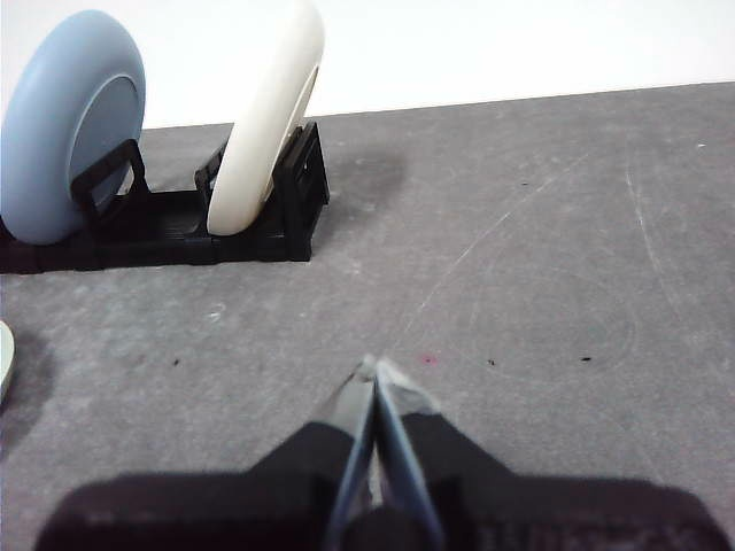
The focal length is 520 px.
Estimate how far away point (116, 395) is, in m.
0.311
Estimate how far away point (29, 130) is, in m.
0.345
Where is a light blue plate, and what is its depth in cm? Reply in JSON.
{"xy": [77, 102], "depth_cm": 36.9}
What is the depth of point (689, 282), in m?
0.343
